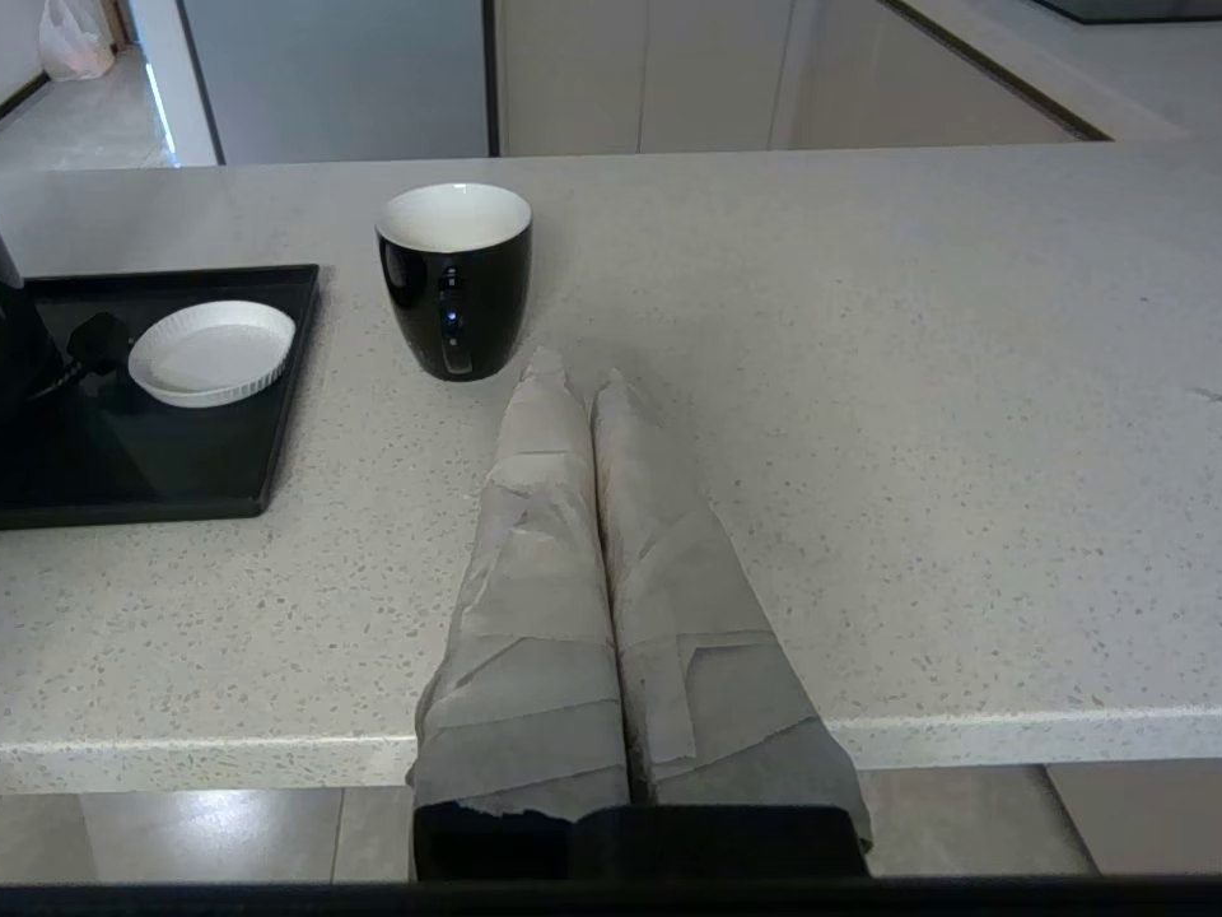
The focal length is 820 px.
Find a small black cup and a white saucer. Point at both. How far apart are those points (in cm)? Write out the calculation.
Small black cup: pixel (453, 227), depth ≈ 50.2 cm
White saucer: pixel (210, 354), depth ≈ 51.9 cm
Offset in the image plane ≈ 17.3 cm
Depth offset = 51.9 − 50.2 = 1.7 cm
Straight-line distance = √(offset in the image plane² + depth offset²) = √(17.3² + 1.7²) = 17.4 cm
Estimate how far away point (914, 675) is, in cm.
34.2
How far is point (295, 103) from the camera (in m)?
1.782
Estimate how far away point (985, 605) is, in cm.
36.9
